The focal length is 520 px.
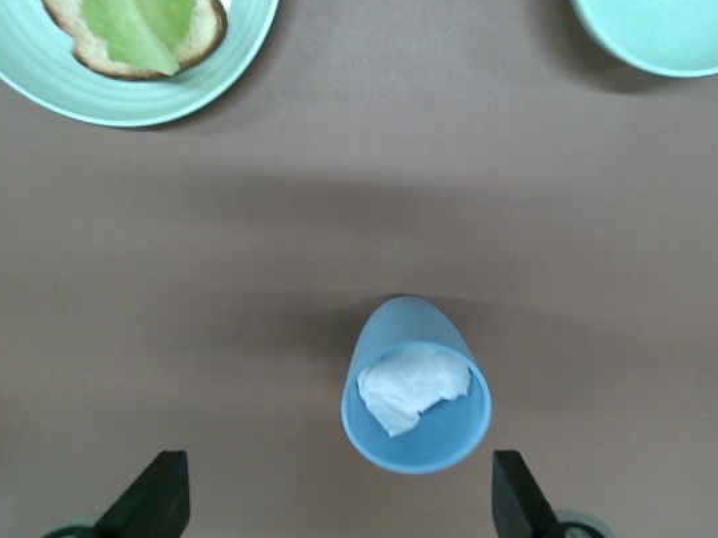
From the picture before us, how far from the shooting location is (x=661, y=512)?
1.354 feet

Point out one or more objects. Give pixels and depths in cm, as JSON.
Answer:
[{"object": "crumpled white paper", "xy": [409, 388], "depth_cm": 32.3}, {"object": "pale green bowl", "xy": [677, 9], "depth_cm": 29.3}, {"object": "plate", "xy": [252, 21], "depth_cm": 30.2}]

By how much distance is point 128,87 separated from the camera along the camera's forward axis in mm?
321

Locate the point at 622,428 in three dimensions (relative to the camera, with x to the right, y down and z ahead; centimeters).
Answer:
(20.4, 12.3, 39.1)

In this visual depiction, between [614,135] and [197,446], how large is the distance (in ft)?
1.236

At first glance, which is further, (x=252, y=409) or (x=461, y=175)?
(x=252, y=409)

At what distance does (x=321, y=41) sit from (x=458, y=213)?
14.0cm

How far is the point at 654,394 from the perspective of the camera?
38.2 cm

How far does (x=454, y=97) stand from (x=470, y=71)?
0.061 ft

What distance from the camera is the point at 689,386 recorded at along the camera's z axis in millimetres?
379

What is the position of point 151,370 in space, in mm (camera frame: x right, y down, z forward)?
(-154, 76, 388)

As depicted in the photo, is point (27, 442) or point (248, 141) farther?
point (27, 442)

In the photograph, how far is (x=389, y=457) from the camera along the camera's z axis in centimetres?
29.1

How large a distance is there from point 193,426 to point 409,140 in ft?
0.881

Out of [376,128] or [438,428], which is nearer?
[438,428]

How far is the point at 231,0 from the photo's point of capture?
30.4 centimetres

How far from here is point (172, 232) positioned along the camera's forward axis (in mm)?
356

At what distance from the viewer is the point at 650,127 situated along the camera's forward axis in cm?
32.6
